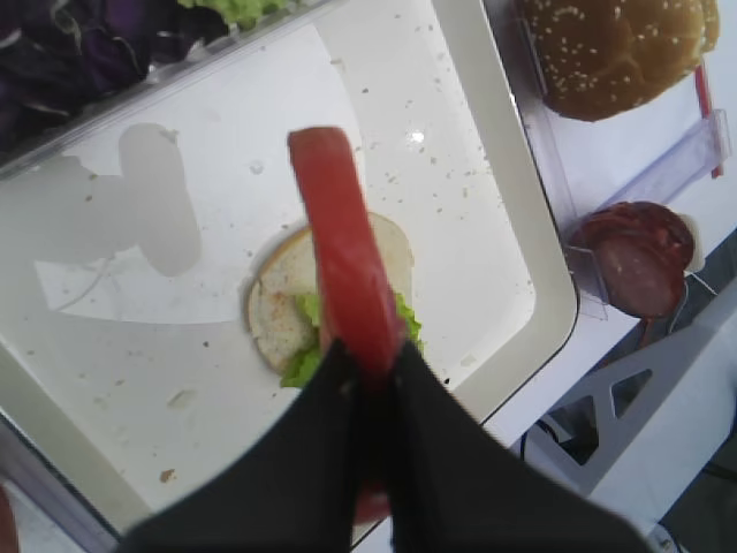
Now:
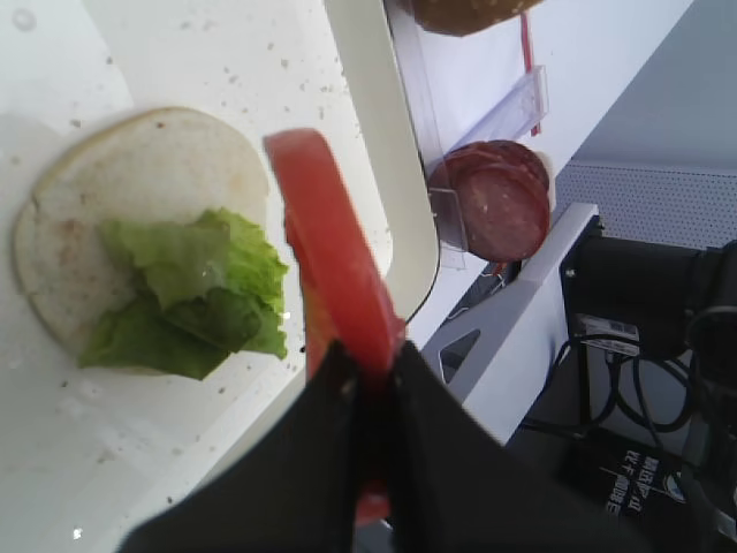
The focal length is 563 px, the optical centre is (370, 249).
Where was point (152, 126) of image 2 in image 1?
hidden
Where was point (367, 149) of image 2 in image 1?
[509, 215]
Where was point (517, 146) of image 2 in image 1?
[659, 209]
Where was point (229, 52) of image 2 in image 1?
[389, 161]
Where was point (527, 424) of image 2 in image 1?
[710, 470]
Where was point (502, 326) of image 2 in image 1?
[675, 368]
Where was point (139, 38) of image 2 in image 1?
hidden
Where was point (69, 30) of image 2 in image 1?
[281, 169]
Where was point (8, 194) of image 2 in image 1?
[245, 275]
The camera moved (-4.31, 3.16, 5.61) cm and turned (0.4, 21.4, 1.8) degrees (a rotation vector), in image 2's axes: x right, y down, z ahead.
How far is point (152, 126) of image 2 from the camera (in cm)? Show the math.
Match in image 1: hidden, so can't triangulate
Depth by eye ≈ 17.3 cm
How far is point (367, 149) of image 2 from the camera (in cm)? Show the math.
Match in image 1: (509, 215)
Lens distortion: small
Corrected for the turn = (509, 215) rotated by (-0.4, -21.4, -1.8) degrees = (295, 219)
Parallax in x = 295 - 367 = -72 px
Pixels from centre = 295 - 370 = -75 px
Depth = (focal length × move right - pixels from centre × move ahead) / parallax = (563 × (-4.31) - (-75) × 5.61) / (-72) = (-2426.53 - (-420.75)) / (-72) = -2005.78 / (-72) = 27.9 cm
